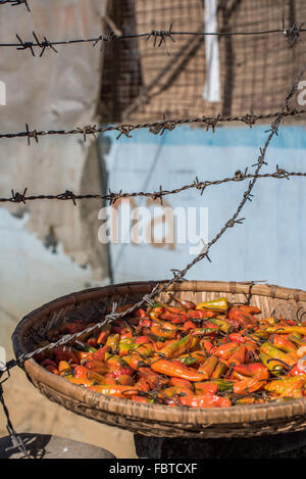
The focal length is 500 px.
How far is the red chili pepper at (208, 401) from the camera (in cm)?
237.3
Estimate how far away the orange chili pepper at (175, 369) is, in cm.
268.8
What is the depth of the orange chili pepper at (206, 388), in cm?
252.5
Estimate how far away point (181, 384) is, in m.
2.576
